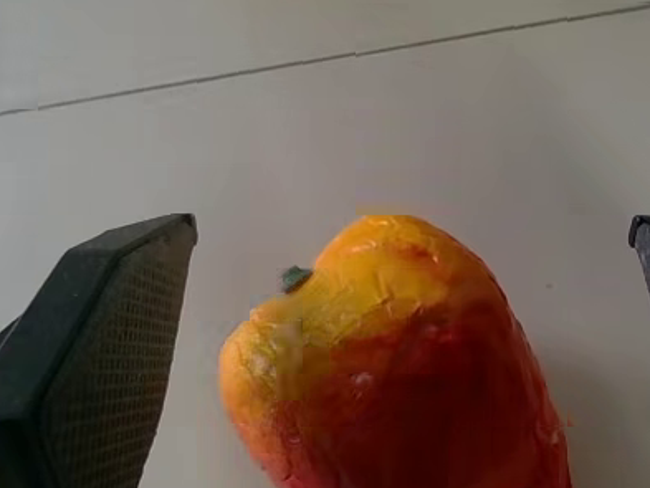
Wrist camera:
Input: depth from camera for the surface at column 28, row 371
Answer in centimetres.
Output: 6.3cm.
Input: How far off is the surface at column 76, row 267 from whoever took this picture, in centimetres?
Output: 7.6cm.
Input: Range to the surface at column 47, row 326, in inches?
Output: 2.7in.
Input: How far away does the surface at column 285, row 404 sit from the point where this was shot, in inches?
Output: 3.6in.
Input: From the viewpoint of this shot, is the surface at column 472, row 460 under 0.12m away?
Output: Yes.
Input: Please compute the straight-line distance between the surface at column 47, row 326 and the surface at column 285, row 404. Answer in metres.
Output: 0.036m.
